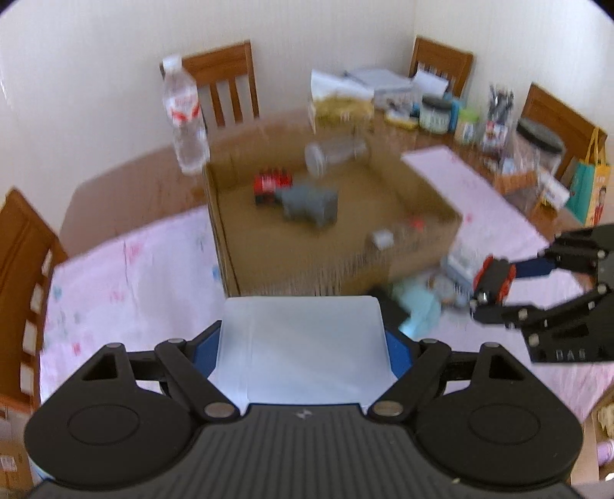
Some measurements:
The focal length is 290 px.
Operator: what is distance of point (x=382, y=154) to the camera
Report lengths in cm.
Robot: about 38.3 centimetres
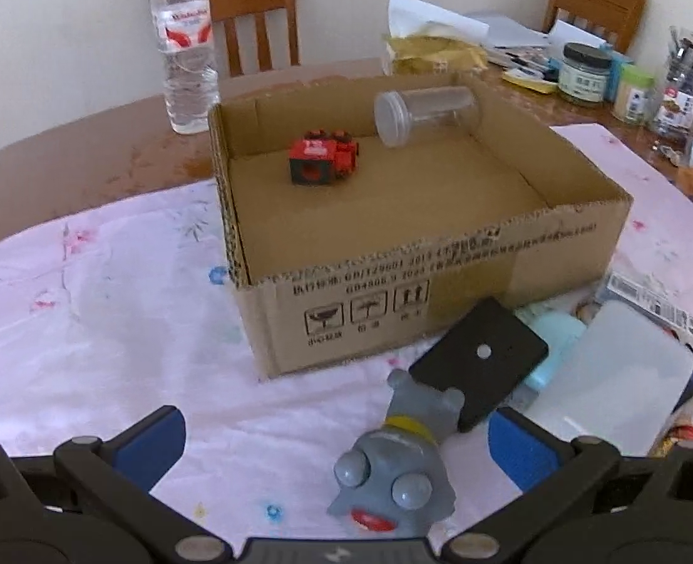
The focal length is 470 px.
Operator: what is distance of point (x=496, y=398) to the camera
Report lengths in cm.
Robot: about 23.1 centimetres
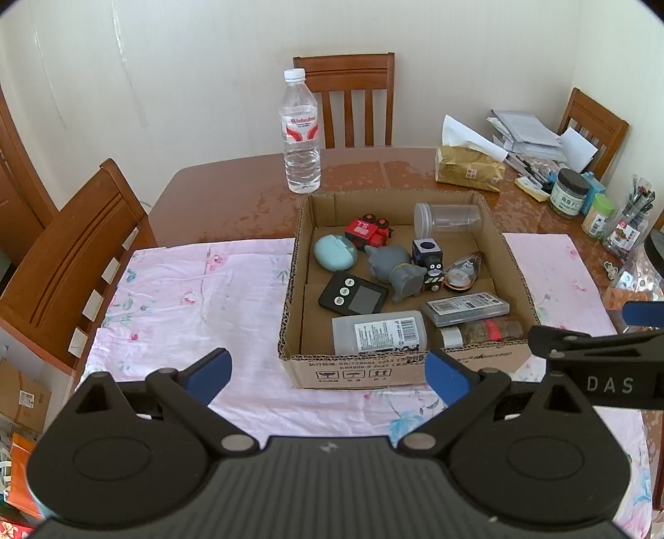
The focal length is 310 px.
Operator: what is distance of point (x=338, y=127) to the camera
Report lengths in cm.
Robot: about 115.7 centimetres
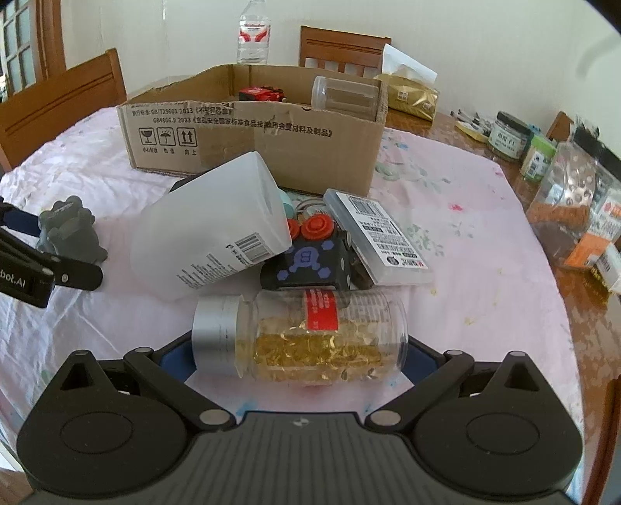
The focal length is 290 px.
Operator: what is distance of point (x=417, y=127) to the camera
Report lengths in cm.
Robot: about 42.2 centimetres
